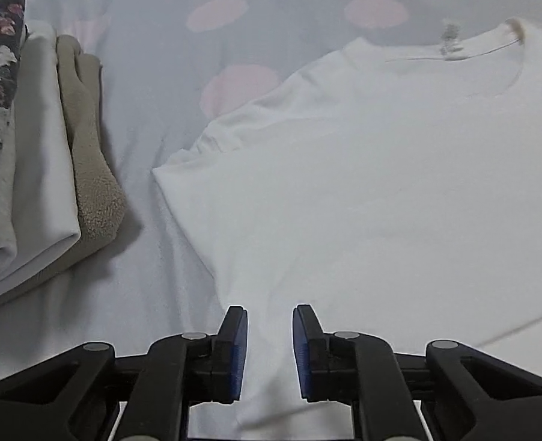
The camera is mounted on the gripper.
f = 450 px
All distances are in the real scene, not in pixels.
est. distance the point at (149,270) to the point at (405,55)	29.6 cm.
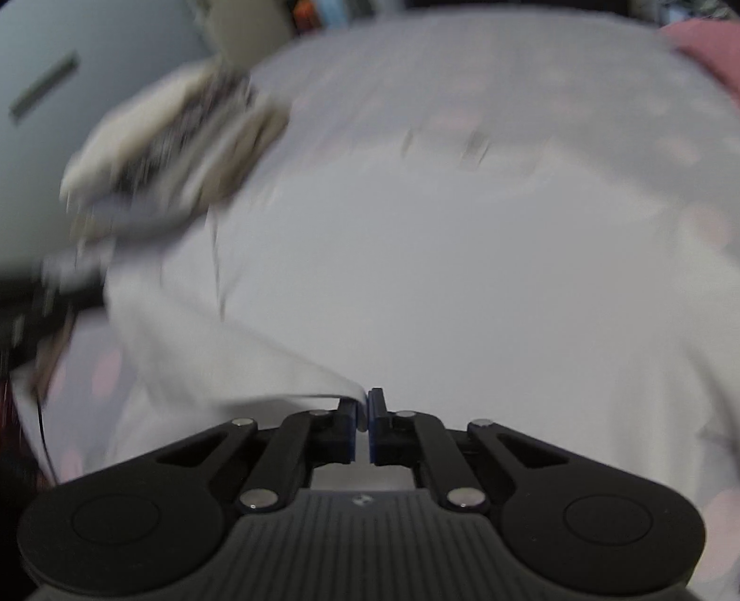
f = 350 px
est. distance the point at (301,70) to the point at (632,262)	94.4 cm.
